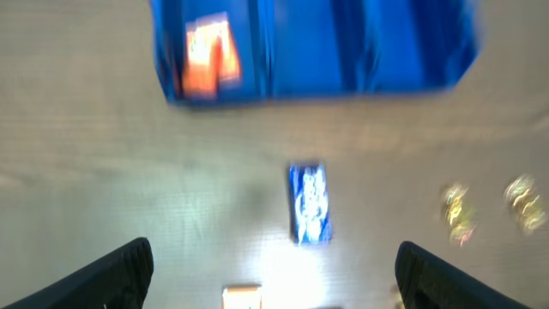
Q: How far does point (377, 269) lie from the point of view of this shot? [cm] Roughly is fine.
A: 29 centimetres
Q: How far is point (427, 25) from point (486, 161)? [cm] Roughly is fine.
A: 17 centimetres
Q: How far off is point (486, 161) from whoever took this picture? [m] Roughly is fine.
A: 0.32 metres
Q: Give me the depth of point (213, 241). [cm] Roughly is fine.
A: 28 centimetres
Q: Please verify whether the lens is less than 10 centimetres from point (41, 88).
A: No
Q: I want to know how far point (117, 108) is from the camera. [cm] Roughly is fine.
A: 29 centimetres
